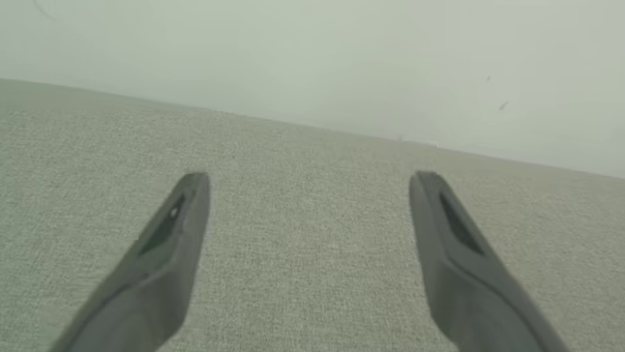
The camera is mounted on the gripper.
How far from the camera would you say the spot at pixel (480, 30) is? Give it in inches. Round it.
23
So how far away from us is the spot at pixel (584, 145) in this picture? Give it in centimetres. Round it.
68
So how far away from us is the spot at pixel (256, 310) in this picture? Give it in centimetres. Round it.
25
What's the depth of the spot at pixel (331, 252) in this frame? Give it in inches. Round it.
12
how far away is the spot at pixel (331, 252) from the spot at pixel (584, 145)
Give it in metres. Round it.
0.52
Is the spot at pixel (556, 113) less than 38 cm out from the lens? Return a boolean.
false
